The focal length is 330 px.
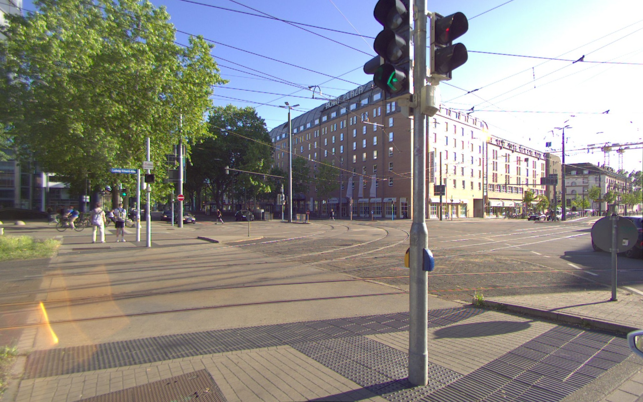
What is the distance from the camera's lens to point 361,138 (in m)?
70.6

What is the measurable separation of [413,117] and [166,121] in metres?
34.0

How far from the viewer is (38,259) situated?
10.3m

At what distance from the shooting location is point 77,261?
998 centimetres

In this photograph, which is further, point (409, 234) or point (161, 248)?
point (161, 248)

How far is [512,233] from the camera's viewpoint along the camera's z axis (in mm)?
20804

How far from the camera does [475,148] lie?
3008 inches

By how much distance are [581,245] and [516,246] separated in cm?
328

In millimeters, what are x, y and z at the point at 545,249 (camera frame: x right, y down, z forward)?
(8797, 1741, 13117)

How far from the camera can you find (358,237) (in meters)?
18.0

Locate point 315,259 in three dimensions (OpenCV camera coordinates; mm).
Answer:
(-279, 1717, 10455)

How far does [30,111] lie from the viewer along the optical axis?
23449 millimetres

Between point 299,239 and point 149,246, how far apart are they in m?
6.68

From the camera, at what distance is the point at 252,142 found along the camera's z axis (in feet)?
184

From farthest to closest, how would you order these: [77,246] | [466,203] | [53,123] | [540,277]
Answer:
[466,203] > [53,123] > [77,246] > [540,277]

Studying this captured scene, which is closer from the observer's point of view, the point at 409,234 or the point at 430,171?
the point at 409,234

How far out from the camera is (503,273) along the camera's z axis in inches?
331

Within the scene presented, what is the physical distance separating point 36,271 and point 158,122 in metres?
24.9

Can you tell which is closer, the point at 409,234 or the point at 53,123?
the point at 409,234

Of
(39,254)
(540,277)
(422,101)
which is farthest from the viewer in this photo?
(39,254)

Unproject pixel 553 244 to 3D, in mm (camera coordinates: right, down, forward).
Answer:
(10341, 1761, 14854)

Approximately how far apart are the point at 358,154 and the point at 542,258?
61802 millimetres

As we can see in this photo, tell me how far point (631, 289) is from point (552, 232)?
1724 cm
